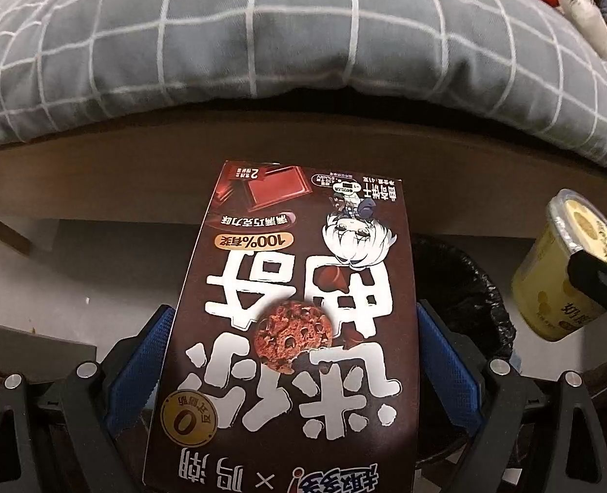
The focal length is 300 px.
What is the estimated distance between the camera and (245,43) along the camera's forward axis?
0.387ft

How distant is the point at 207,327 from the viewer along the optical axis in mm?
93

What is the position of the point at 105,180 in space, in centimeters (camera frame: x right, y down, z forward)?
(-20.9, -6.7, 26.2)

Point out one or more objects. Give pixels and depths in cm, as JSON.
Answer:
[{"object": "bin", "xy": [465, 294], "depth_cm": 32.2}, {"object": "box", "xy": [295, 328], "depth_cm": 9.5}]

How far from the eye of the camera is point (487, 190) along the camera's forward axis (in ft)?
0.85

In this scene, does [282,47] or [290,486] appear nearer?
[290,486]

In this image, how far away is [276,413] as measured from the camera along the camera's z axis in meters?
0.08

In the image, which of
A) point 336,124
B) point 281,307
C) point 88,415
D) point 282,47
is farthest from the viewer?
point 336,124

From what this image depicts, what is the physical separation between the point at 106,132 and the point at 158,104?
7.9 centimetres

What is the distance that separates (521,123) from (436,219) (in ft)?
0.58

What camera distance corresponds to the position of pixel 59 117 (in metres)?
0.15

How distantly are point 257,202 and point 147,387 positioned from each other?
0.269 ft

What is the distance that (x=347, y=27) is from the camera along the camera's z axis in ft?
0.37

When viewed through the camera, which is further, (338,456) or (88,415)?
(338,456)

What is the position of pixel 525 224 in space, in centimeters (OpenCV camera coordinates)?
(29.6, -2.4, 32.0)

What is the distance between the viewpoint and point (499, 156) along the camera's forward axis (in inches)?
8.20

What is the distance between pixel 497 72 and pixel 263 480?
8.35 inches

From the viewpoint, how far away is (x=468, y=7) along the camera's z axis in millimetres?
109
